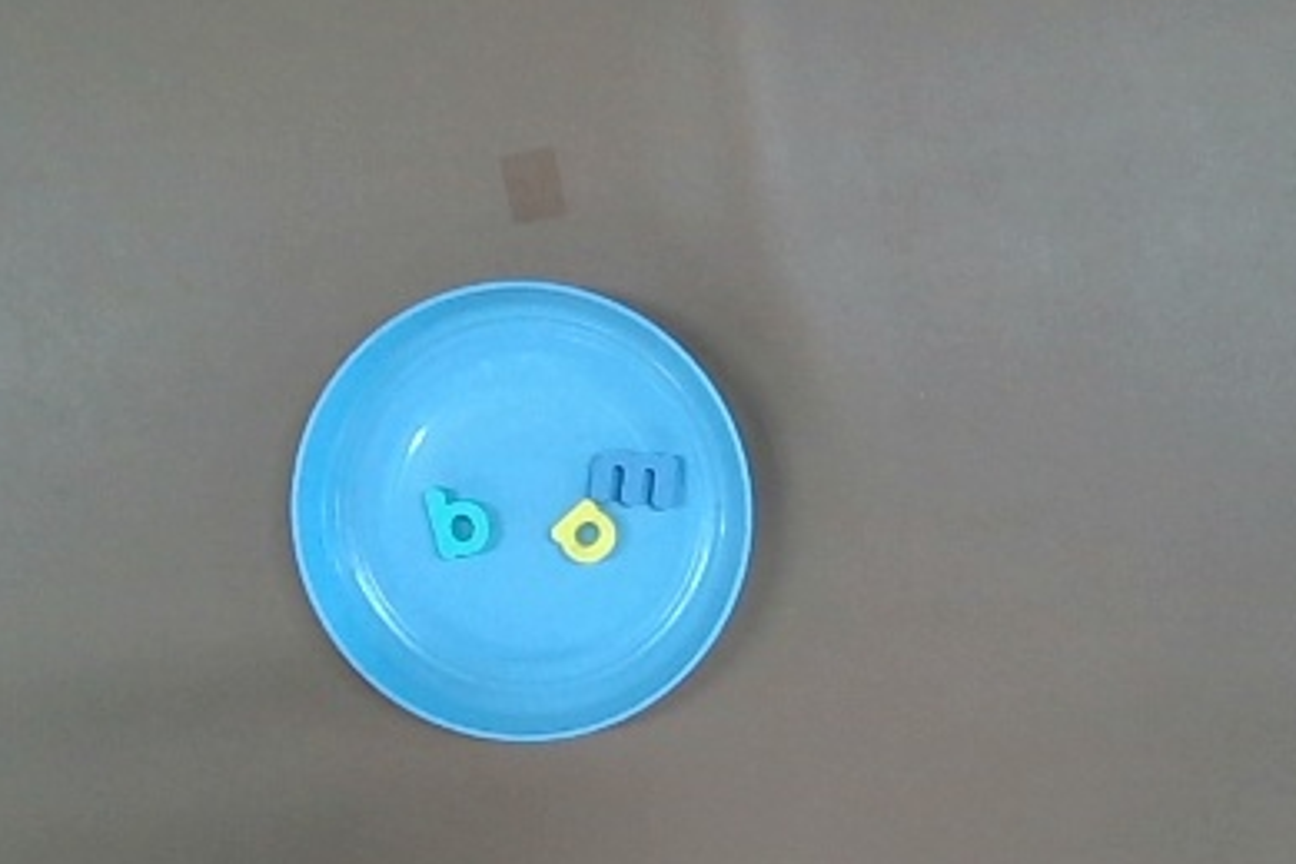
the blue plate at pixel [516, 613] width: 7.8 in
